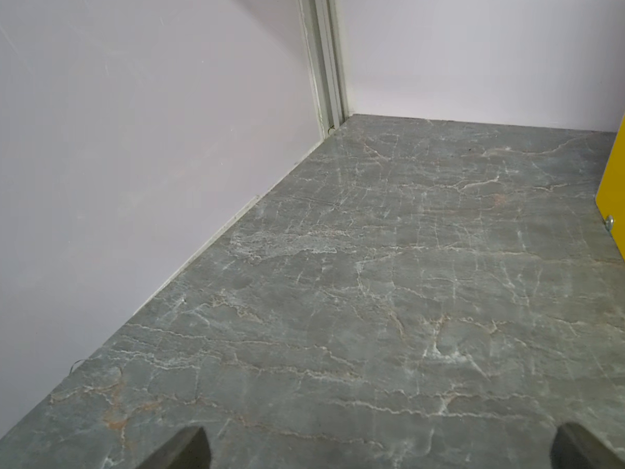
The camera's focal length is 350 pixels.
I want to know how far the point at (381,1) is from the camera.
About 431mm.

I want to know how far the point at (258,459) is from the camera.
About 173mm.

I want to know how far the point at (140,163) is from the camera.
About 314mm.

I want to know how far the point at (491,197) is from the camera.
About 290mm.

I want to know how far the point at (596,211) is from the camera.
About 247mm.

